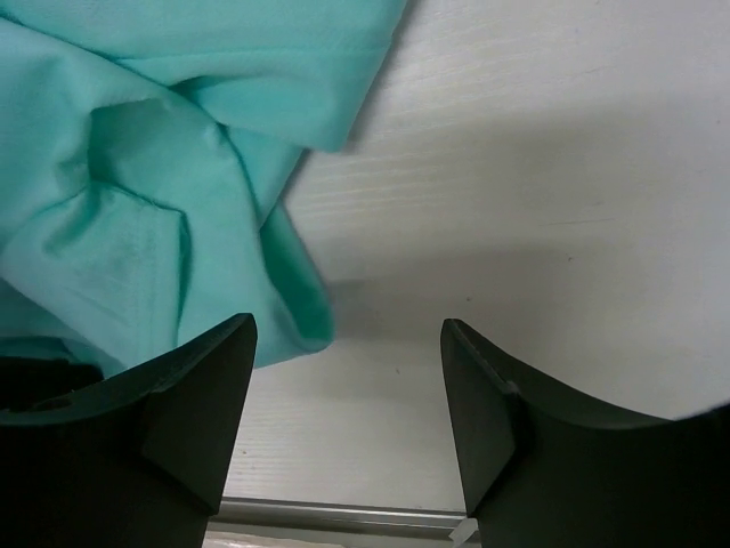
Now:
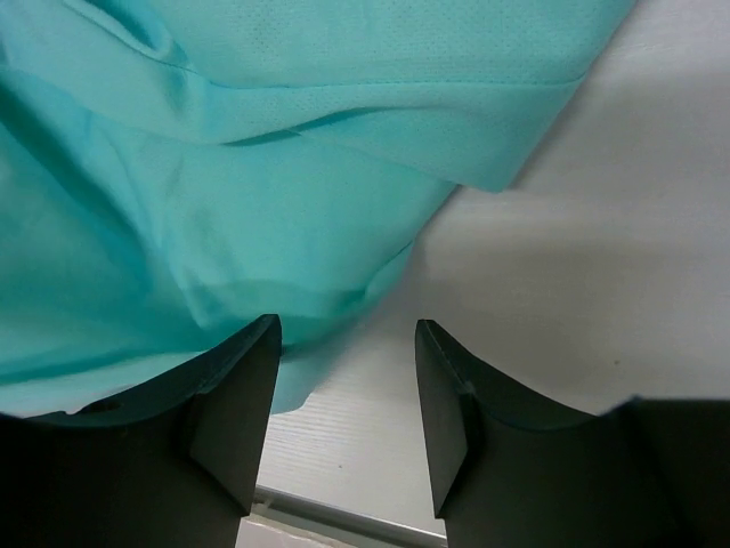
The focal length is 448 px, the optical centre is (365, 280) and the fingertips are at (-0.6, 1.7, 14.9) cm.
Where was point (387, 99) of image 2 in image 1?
[223, 68]
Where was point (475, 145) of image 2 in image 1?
[307, 111]
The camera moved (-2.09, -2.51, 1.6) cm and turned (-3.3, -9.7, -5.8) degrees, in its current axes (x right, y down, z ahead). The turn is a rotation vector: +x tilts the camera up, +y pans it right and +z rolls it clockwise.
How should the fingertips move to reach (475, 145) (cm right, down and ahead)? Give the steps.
Same point in image 1: (307, 111)
Lens distortion: small
With the camera's turn undone = (307, 111) rotated by (3.3, 9.7, 5.8) degrees = (402, 80)
Parallax in x = 402 - 475 = -73 px
Pixels from centre = 402 - 365 = 37 px
Depth = (focal length · move right - pixels from centre · move ahead) / parallax = (448 · (-2.09) - 37 · 1.6) / (-73) = (-936.32 - 59.2) / (-73) = -995.52 / (-73) = 13.6 cm
Right of the camera = (x - centre x) · depth / focal length = (475 - 365) · 13.6 / 448 = 3.3 cm
Down from the camera = (y - centre y) · depth / focal length = (145 - 280) · 13.6 / 448 = -4.1 cm
From the fingertips = (right, down, depth) - fingertips = (3.3, -4.1, 13.6) - (-0.6, 1.7, 14.9) = (3.9, -5.8, -1.3) cm
If I closed now, would that point be between the fingertips? no
